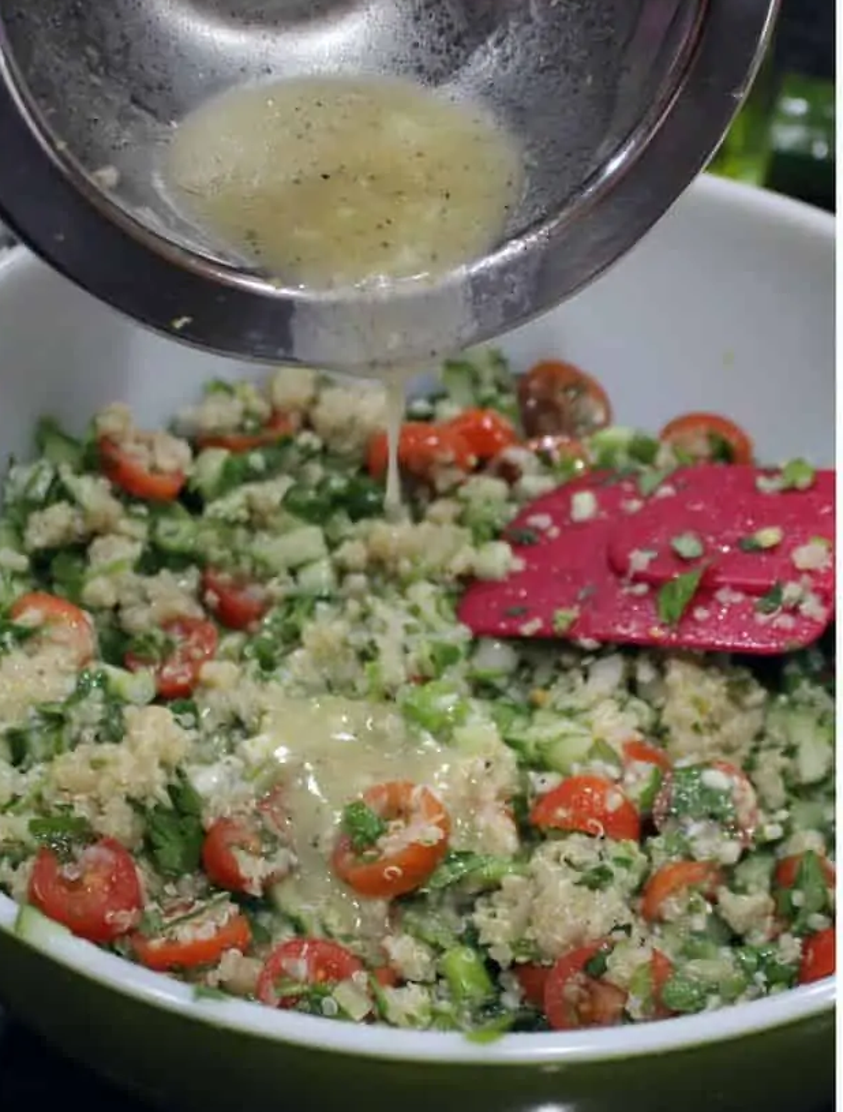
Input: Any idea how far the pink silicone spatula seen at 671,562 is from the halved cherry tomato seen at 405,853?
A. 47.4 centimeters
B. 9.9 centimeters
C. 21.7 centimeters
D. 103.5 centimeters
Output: B
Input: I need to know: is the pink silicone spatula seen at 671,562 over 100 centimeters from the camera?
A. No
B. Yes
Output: A
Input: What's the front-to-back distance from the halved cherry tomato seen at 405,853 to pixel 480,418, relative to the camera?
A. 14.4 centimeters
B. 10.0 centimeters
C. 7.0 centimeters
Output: B
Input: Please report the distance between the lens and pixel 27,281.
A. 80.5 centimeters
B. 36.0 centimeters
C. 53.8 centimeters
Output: C
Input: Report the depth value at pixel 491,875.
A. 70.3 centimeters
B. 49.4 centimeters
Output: B
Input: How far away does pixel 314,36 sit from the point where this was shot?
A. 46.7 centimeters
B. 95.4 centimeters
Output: A
